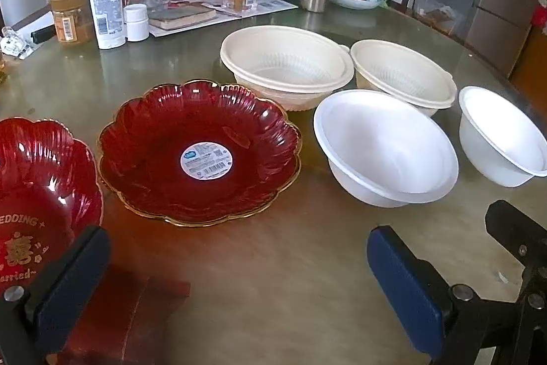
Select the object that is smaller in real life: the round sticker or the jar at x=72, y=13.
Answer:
the round sticker
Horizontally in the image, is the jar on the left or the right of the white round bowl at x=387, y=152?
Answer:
left
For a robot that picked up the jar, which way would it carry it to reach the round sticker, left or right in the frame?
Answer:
right
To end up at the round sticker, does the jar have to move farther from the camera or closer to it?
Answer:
closer
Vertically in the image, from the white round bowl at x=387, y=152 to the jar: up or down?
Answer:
up
